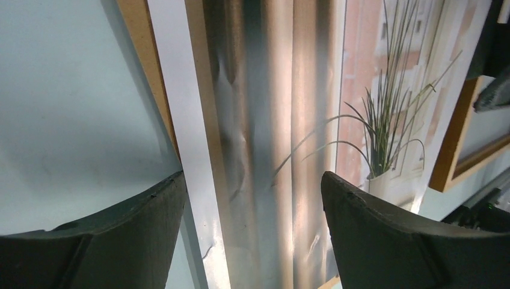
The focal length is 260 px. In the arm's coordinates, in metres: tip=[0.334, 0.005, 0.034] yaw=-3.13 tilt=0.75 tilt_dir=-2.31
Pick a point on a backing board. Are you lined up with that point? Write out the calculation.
Backing board: pixel (144, 48)
Where the gripper would land if it went straight down: (234, 163)
Offset right in the picture ≈ -0.045 m
Offset up in the picture ≈ 0.071 m
Picture right, in the arm's axes = (cos(yaw), sin(yaw)) = (cos(-3.13), sin(-3.13)) = (-1.000, -0.012)
Picture up, in the arm's axes = (-sin(yaw), cos(yaw)) = (0.012, -1.000)
Move = offset right · picture right + offset up · picture up = -0.045 · (-1.000, -0.012) + 0.071 · (0.012, -1.000) = (0.046, -0.070) m
Target = tip + move = (0.334, 0.005) + (0.046, -0.070) = (0.380, -0.065) m
Distance to move = √(0.046² + (-0.070)²) = 0.084 m
Lined up (within 0.02 m)? 0.084 ≥ 0.02, so no
